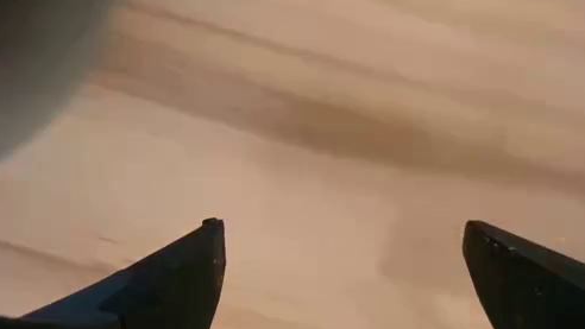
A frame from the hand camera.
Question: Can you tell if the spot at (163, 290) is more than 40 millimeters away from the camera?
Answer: Yes.

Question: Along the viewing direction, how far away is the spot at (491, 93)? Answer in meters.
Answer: 0.21 meters.

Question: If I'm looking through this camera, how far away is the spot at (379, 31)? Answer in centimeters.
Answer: 22 centimeters.

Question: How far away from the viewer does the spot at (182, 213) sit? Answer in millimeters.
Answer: 244 millimeters.

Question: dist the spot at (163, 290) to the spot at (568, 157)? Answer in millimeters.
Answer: 235 millimeters.

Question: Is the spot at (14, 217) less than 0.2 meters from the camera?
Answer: No.

